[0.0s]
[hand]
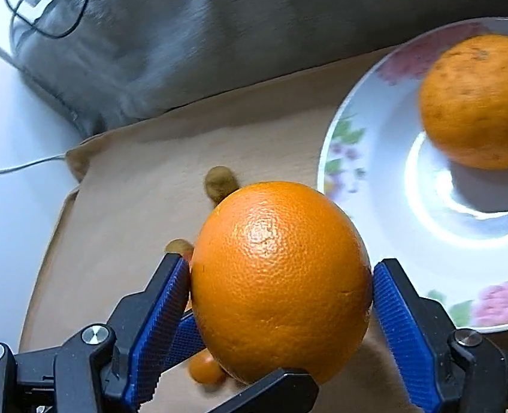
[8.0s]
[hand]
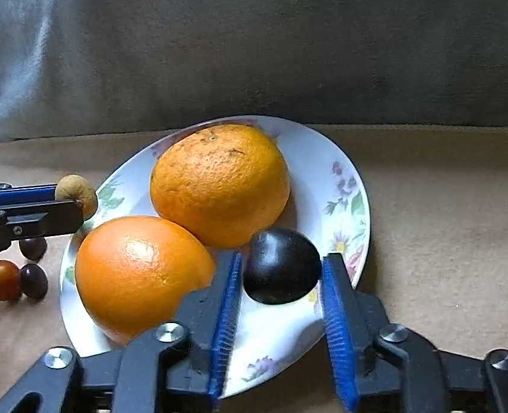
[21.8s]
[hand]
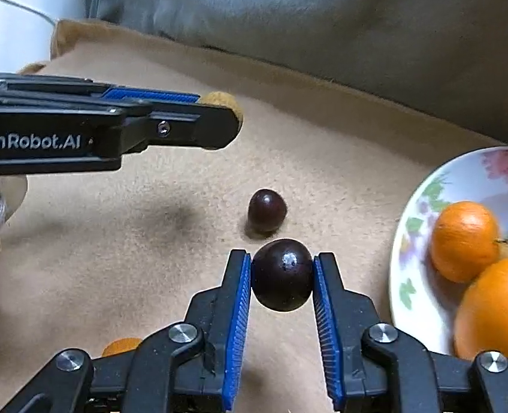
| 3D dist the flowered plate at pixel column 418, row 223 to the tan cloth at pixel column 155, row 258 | 143 millimeters |
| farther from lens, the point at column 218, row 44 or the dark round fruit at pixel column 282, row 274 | the point at column 218, row 44 |
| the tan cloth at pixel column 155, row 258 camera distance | 205 millimeters |
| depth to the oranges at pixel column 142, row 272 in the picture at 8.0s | 140 millimeters |
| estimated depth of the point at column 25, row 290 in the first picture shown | 467 millimeters |
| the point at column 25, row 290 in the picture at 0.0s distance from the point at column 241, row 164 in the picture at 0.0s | 407 millimeters |
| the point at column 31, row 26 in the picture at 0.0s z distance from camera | 393 millimeters |
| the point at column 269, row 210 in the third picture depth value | 197 millimeters |
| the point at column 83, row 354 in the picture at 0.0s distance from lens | 71 millimeters |
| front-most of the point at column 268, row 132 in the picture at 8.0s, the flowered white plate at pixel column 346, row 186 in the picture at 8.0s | the flowered white plate at pixel column 346, row 186 in the picture at 8.0s |
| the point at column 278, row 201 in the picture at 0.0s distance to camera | 116 millimeters |
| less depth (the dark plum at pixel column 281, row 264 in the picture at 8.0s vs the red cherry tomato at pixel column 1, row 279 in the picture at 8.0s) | the dark plum |
